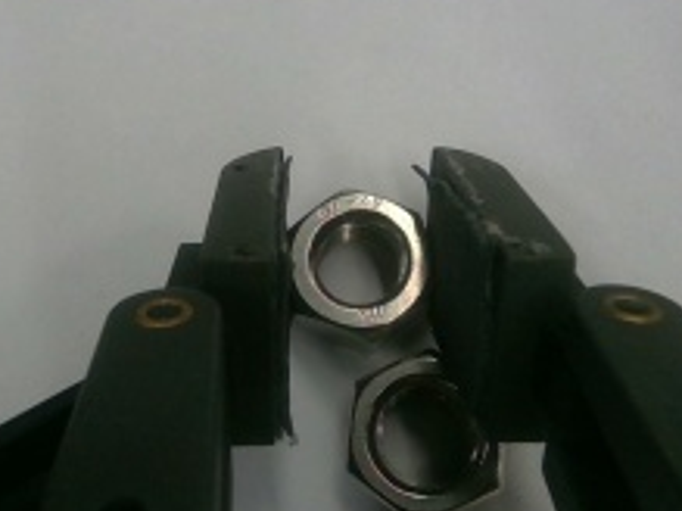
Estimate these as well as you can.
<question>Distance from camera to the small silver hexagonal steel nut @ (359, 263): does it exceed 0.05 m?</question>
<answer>yes</answer>
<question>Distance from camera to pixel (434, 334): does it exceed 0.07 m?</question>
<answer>yes</answer>
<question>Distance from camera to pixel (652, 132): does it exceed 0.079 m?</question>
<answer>yes</answer>
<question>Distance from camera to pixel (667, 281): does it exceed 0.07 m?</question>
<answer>yes</answer>
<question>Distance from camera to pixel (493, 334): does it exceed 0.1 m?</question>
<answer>no</answer>
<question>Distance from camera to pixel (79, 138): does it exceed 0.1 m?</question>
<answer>yes</answer>
